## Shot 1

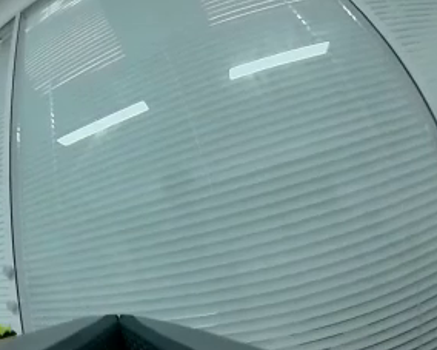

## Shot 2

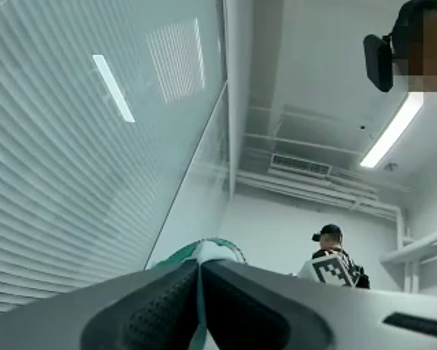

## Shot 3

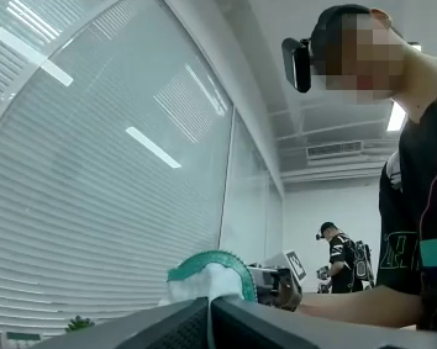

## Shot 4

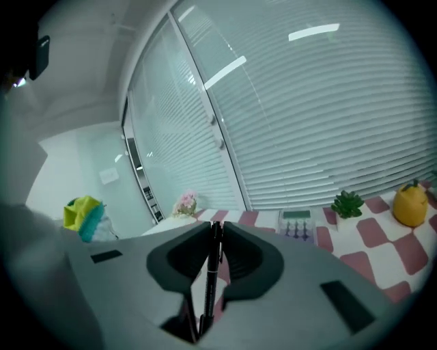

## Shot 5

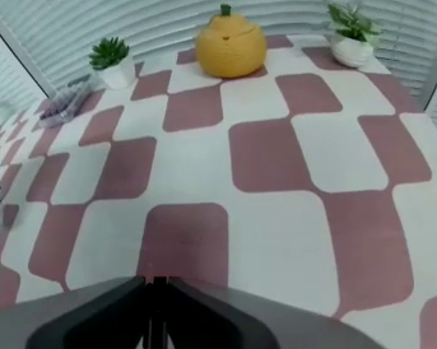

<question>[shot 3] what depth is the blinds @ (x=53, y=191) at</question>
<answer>0.371 m</answer>
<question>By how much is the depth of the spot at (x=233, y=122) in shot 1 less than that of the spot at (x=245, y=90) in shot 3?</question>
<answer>1.326 m</answer>
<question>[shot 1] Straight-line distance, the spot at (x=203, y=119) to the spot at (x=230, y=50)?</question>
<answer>0.193 m</answer>
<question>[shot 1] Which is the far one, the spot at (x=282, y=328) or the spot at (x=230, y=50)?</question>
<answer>the spot at (x=230, y=50)</answer>
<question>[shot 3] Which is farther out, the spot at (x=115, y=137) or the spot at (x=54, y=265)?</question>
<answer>the spot at (x=115, y=137)</answer>
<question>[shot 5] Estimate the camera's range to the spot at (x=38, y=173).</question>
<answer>0.199 m</answer>
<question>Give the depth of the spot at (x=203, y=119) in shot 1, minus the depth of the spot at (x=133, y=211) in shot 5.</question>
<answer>0.357 m</answer>
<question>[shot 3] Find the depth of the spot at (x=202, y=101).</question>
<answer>1.123 m</answer>
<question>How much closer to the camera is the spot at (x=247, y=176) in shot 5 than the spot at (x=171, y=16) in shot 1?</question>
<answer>0.445 m</answer>
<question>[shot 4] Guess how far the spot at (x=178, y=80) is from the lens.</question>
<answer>0.401 m</answer>
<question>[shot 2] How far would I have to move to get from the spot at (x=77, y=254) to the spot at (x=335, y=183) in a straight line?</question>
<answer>3.292 m</answer>
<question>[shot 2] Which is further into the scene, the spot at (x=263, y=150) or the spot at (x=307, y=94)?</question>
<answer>the spot at (x=263, y=150)</answer>
